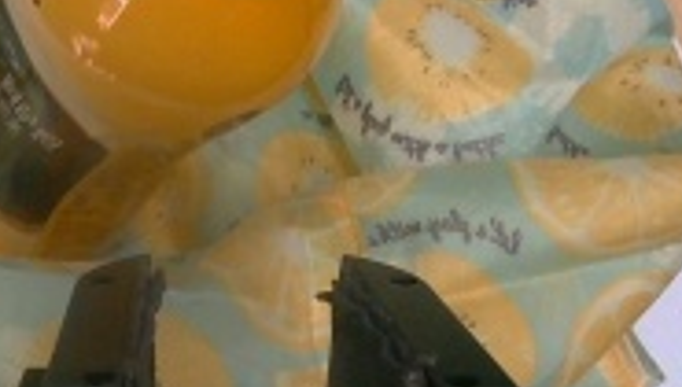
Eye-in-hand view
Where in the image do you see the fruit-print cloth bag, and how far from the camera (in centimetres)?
(470, 127), 22.9 cm
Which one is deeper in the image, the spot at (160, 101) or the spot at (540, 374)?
The spot at (540, 374) is farther.
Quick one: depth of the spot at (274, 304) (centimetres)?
Looks like 17.9 cm.
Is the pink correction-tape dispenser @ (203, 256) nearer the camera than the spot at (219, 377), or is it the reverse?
The camera can't see the pink correction-tape dispenser from here.
